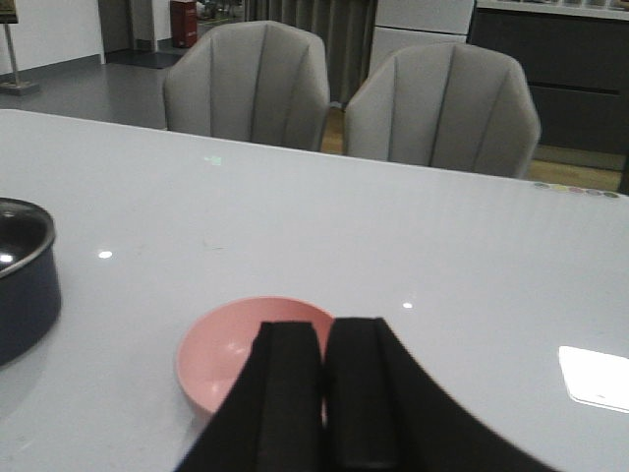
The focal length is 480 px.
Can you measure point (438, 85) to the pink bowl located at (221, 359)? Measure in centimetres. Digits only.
108.6
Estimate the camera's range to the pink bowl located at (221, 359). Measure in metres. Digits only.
0.404
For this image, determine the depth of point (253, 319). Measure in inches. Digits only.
16.5
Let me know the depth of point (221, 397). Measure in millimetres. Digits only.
384
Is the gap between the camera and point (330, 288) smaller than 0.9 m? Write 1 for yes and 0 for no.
1
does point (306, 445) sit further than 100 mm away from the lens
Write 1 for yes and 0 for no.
0
